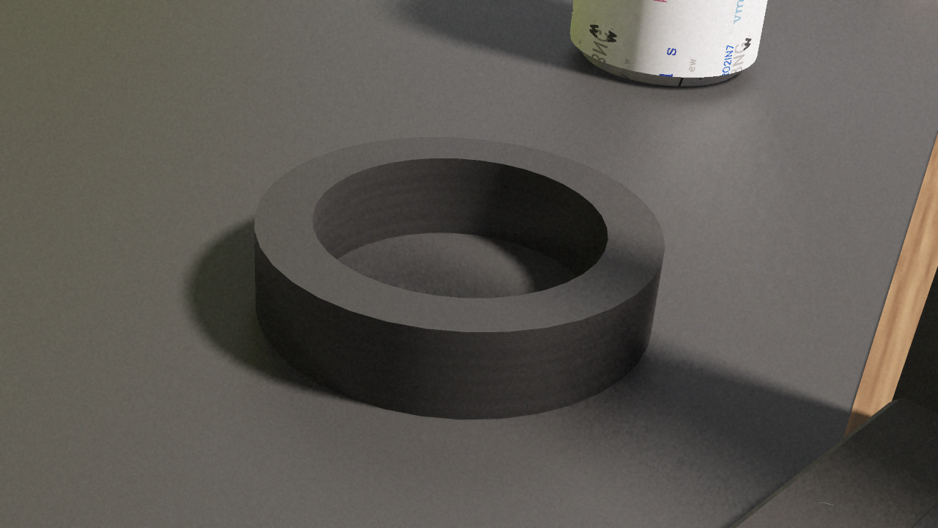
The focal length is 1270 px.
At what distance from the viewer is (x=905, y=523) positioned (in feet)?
0.832

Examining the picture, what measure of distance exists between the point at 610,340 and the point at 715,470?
0.128 feet

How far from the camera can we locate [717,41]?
0.475m

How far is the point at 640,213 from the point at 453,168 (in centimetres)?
5.7

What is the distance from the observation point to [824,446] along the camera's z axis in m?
0.295

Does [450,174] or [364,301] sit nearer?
[364,301]

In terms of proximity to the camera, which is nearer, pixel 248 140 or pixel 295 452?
pixel 295 452

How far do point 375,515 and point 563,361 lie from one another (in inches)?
2.33

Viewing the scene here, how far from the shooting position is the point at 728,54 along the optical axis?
1.577 ft

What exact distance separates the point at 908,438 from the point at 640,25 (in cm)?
23.4

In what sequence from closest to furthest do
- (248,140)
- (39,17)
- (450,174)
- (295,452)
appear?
(295,452)
(450,174)
(248,140)
(39,17)

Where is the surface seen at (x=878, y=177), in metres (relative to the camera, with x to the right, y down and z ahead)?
(0.137, -0.029, 0.427)

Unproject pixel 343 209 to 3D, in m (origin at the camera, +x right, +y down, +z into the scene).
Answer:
(-0.034, -0.015, 0.349)

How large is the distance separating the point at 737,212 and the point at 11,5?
1.008 feet

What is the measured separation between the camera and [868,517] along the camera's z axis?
0.835 feet

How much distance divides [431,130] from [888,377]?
181 millimetres

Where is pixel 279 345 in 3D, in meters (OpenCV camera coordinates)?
(-0.046, 0.020, 0.311)

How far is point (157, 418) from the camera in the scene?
0.287 m

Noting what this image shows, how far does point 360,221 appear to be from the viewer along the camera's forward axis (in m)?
0.358

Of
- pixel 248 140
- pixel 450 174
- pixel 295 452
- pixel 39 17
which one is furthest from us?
pixel 39 17

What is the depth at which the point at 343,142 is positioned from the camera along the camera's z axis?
423mm

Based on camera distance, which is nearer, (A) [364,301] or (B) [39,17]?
(A) [364,301]

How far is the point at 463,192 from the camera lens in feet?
1.201
